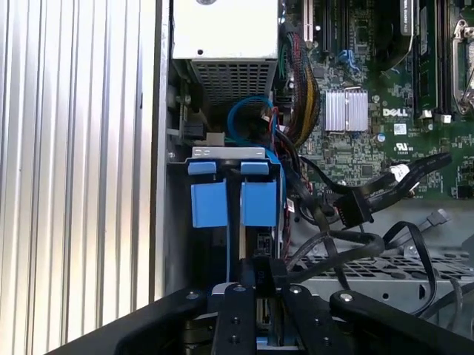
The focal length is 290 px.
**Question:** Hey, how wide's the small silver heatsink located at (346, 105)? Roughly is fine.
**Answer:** approximately 0.04 meters

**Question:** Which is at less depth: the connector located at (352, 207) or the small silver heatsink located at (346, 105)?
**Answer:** the connector

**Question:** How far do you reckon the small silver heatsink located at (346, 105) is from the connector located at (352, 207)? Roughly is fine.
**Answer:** approximately 0.21 meters

